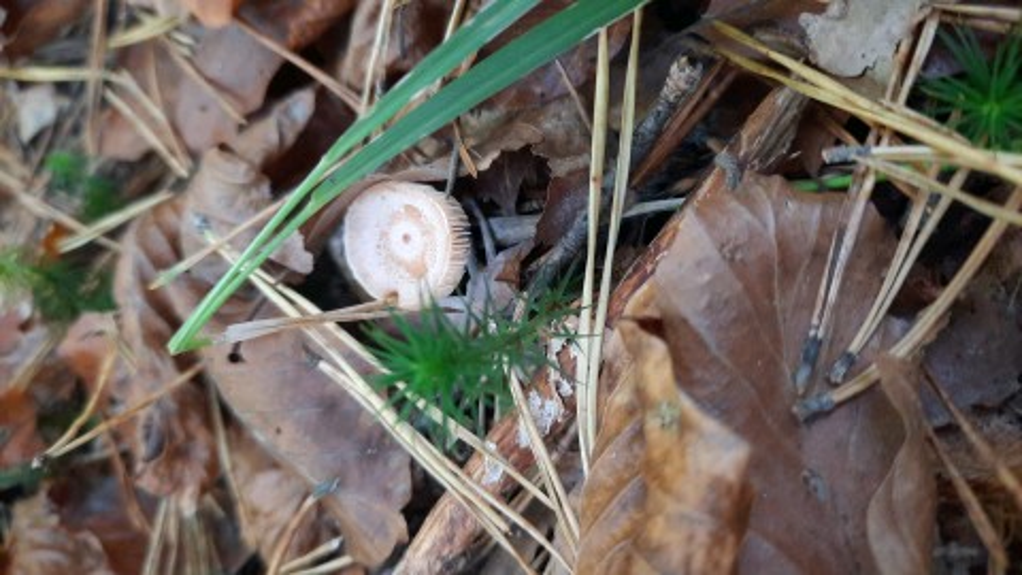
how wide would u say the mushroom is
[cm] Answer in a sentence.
The mushroom is roughly 2 centimetres across.
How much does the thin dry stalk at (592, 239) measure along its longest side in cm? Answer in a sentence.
The longest measurement of the thin dry stalk at (592, 239) is around 6 centimetres.
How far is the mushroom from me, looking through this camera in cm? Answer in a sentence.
Relative to the camera, the mushroom sits at a depth of 19 centimetres.
